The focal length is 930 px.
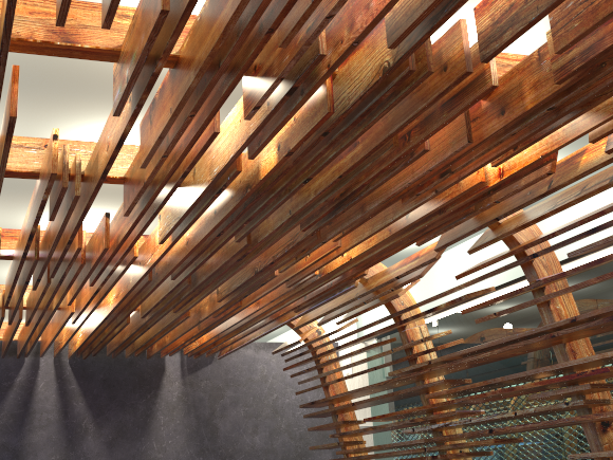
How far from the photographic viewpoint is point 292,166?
157 inches

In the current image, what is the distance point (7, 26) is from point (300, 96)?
1.07 m

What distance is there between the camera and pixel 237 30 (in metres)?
2.81

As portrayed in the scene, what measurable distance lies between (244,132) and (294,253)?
188 cm

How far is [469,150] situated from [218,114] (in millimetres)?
1100

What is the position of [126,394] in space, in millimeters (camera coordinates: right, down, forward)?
(-1763, 1600, 9157)

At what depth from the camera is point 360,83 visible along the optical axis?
3295mm

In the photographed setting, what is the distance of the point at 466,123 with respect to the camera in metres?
3.81

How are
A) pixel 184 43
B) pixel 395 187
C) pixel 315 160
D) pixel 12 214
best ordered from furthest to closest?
pixel 12 214 → pixel 395 187 → pixel 315 160 → pixel 184 43

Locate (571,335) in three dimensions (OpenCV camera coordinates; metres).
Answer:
(1.37, 0.54, 4.92)

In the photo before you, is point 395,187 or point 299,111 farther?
point 395,187

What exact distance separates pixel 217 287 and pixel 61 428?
11.4ft

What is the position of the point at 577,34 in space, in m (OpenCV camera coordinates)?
(0.86, -0.62, 2.93)

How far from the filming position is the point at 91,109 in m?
4.86

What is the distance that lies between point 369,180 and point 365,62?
101 centimetres

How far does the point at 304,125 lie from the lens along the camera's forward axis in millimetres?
3602

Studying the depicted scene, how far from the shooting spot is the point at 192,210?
4.65 meters

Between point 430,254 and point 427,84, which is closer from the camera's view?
point 427,84

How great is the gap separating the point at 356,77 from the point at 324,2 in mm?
649

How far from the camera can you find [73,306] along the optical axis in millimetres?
6806

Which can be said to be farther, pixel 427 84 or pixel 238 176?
pixel 238 176

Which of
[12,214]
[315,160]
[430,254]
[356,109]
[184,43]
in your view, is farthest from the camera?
[12,214]

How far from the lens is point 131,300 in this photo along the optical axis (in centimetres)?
654
